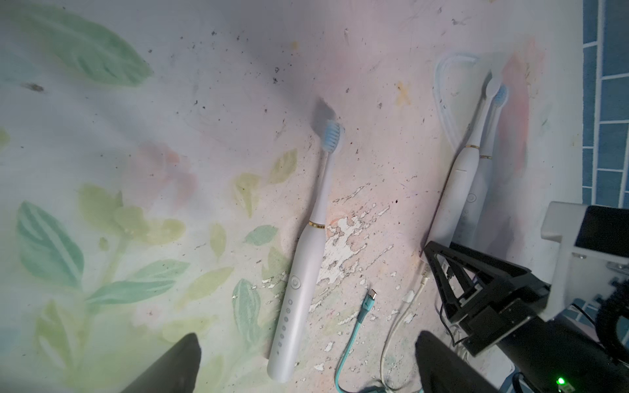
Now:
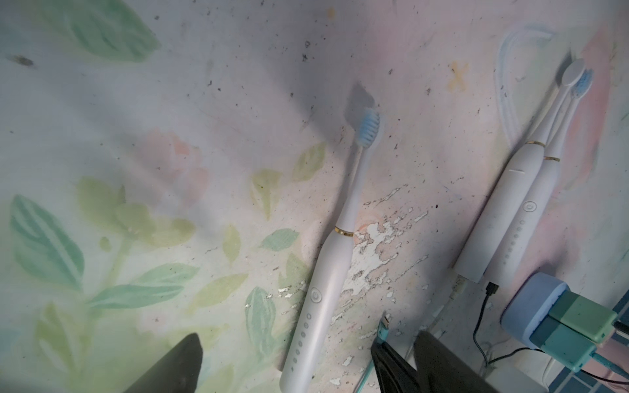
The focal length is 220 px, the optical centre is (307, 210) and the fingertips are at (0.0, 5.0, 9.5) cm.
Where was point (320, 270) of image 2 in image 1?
[298, 260]
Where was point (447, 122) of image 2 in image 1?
[399, 130]
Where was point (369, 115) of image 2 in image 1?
[330, 125]
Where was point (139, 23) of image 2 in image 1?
[135, 55]
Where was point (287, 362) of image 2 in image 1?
[272, 348]
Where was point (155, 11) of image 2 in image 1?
[149, 46]
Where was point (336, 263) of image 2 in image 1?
[311, 253]
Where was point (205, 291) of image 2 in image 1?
[196, 284]
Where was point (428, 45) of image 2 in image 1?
[376, 68]
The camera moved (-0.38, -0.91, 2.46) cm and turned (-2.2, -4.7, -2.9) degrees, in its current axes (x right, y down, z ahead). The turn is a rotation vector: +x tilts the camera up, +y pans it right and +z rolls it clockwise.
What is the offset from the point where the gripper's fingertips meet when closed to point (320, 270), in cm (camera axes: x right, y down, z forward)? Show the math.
In image 1: (298, 260)
Lens distortion: small
With the camera's turn undone = (298, 260) rotated by (2.2, 4.7, 2.9) degrees = (314, 251)
Parallax in y = 251 - 270 = -19 px
Pixels from centre = 251 - 210 = 41 px
Depth = (focal length · move down - pixels from centre · move ahead) / parallax = (220 · (-0.91) - 41 · 2.46) / (-19) = (-200.2 - 100.86) / (-19) = -301.06 / (-19) = 15.8 cm
Right of the camera ≈ 1.0 cm
Down from the camera ≈ 4.0 cm
Offset = (right, down, depth) - fingertips = (1.0, 4.0, 15.8) - (0.0, 5.0, 9.5) = (1.0, -1.0, 6.3) cm
Would closing now pinch that exact spot? no
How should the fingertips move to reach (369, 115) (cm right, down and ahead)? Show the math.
In image 1: (330, 125)
Lens distortion: small
With the camera's turn undone = (330, 125) rotated by (2.2, 4.7, 2.9) degrees = (354, 116)
Parallax in x = 354 - 369 = -15 px
Pixels from centre = 354 - 307 = 47 px
Depth = (focal length · move right - pixels from centre · move ahead) / parallax = (220 · (-0.38) - 47 · 2.46) / (-15) = (-83.6 - 115.62) / (-15) = -199.22 / (-15) = 13.3 cm
Right of the camera ≈ 3.7 cm
Down from the camera ≈ -5.4 cm
Offset = (right, down, depth) - fingertips = (3.7, -5.4, 13.3) - (0.0, 5.0, 9.5) = (3.7, -10.4, 3.8) cm
Would closing now pinch that exact spot? no
